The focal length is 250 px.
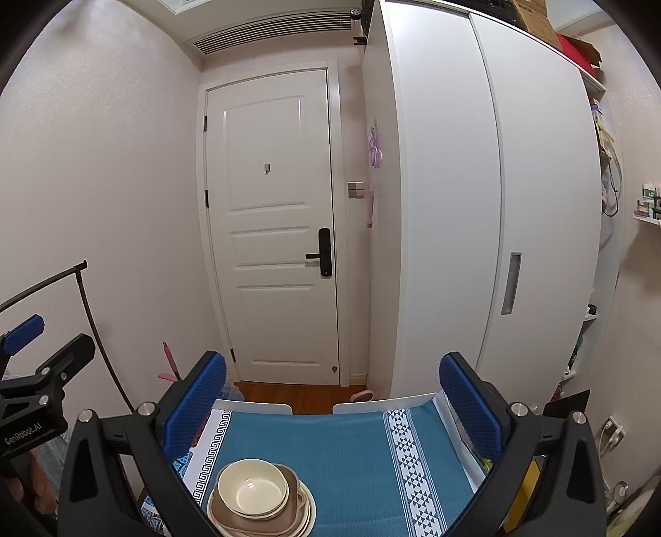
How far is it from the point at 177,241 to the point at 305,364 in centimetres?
112.5

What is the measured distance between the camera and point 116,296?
71.8cm

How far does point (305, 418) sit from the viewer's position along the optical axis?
56.8 cm

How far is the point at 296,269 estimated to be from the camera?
1.433 meters

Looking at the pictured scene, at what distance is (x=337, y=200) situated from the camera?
128.6cm

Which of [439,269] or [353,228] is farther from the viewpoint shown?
[353,228]

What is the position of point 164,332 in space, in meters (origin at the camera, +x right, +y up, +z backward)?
(-0.803, -0.250, -1.017)

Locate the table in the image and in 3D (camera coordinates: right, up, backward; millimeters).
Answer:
(351, 454), at (44, -379, -460)

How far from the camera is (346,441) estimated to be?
49.6 cm

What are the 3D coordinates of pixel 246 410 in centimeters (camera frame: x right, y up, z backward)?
(-22.5, -34.4, -58.7)

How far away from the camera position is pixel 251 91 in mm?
1089

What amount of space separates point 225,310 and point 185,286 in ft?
1.287

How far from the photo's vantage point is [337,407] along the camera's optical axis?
0.585 meters

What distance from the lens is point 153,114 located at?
0.774m

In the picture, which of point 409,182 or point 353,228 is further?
point 353,228

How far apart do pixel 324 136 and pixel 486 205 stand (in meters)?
0.923

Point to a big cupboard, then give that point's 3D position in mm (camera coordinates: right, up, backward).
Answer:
(474, 206), at (389, 202, -590)

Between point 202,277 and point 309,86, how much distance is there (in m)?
1.251

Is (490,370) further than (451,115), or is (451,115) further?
(490,370)
